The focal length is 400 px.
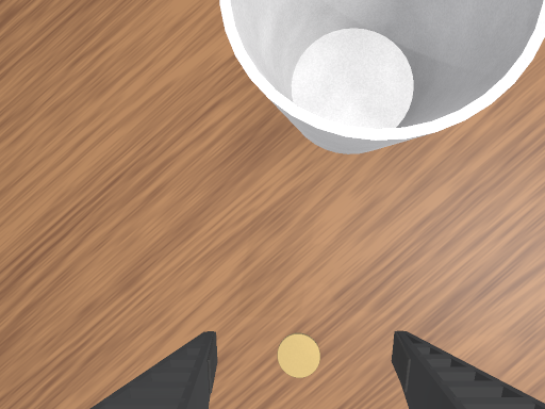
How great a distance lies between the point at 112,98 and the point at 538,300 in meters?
0.217

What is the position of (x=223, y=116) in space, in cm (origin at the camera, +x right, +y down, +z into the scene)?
(-2.4, -4.2, 19.2)

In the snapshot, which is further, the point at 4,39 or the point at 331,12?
the point at 4,39

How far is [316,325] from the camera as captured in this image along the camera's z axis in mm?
181

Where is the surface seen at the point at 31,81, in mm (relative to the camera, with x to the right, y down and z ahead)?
(-122, -62, 203)

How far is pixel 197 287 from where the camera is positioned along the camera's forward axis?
187 millimetres

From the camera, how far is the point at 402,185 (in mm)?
182

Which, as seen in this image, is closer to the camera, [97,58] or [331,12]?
[331,12]

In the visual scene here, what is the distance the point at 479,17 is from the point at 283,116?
88 millimetres

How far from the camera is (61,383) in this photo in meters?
0.190

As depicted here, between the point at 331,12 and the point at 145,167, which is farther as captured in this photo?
the point at 145,167

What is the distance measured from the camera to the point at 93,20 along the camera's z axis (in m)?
0.203

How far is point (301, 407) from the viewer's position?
7.03 inches

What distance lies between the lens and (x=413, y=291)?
178 mm

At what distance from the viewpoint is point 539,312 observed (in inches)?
6.79

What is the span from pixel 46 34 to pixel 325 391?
0.725 ft

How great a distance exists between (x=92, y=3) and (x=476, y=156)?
0.201 meters
